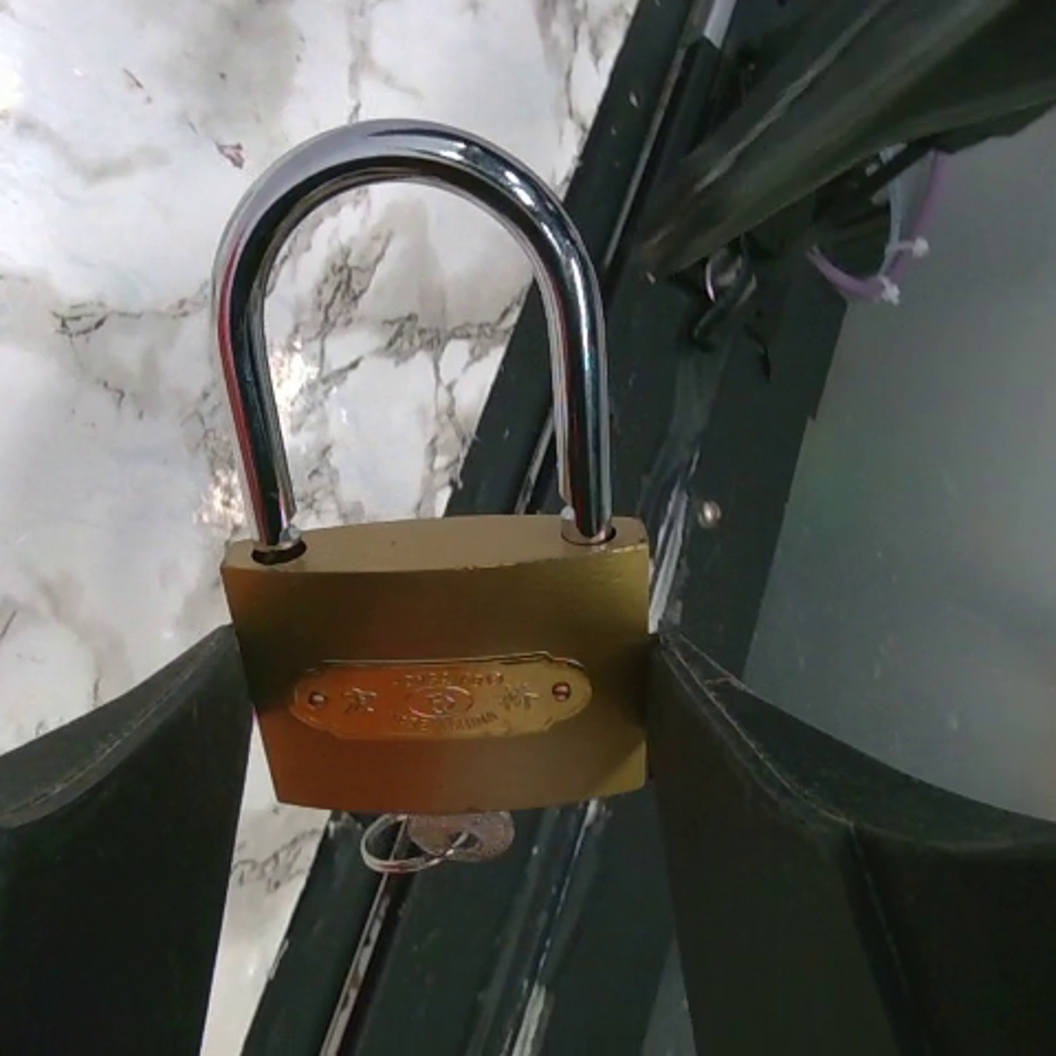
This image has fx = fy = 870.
The estimate for the length of the padlock at <445, 665> is 10.7 centimeters.
Along the camera's viewing axis, the padlock at <445, 665> is 13.5 centimeters out.
Edge to edge, the padlock at <445, 665> spans 5.4 centimeters.
